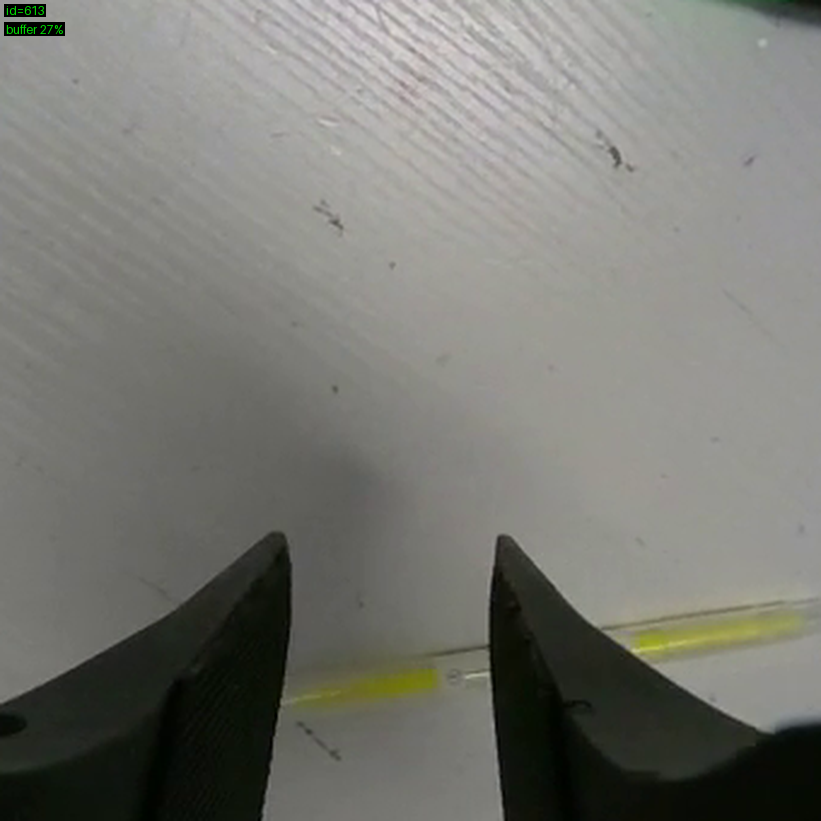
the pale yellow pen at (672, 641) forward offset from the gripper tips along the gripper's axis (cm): 3.1
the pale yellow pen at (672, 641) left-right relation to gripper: right
